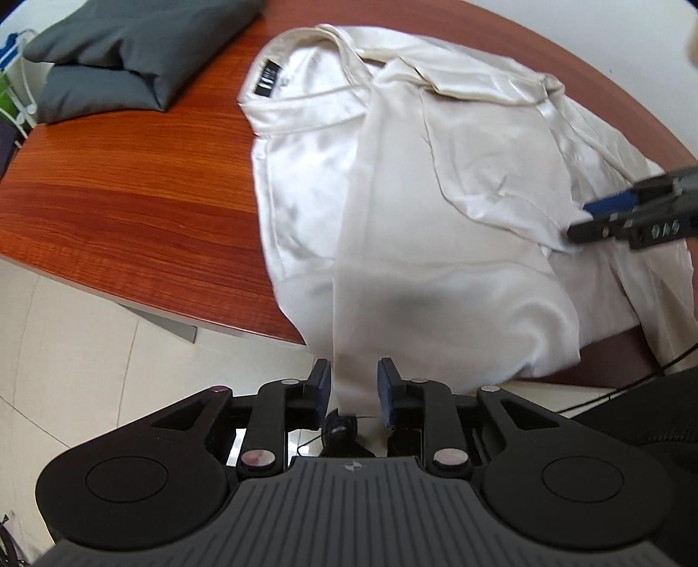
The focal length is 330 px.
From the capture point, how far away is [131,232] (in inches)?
8.32

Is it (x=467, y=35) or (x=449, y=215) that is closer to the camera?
(x=449, y=215)

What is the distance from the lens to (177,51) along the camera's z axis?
0.208 meters

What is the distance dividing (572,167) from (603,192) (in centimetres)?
5.5

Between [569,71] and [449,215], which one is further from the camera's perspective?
[569,71]

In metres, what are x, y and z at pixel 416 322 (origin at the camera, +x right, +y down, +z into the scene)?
(0.040, 0.022, 0.215)

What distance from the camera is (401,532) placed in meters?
0.042

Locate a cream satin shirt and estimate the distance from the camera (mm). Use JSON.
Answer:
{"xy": [436, 196], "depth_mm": 257}

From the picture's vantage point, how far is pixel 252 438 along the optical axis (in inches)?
2.72

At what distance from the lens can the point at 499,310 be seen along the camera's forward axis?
0.727 ft

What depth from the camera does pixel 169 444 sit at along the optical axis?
0.060 metres

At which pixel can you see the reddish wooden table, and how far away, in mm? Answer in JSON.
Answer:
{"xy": [131, 196], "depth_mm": 219}

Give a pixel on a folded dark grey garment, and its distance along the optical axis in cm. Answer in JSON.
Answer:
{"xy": [131, 52], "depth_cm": 17.6}

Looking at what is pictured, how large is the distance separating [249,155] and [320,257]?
4.46 inches

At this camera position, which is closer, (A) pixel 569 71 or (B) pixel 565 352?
(B) pixel 565 352

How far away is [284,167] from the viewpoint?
243mm

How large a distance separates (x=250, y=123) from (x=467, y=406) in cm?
26.0

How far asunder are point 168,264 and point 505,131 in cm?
34.9

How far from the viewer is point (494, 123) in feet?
0.990

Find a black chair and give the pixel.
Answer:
[633,428]

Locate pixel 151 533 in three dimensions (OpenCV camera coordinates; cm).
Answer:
(-3.4, 4.0, 3.5)
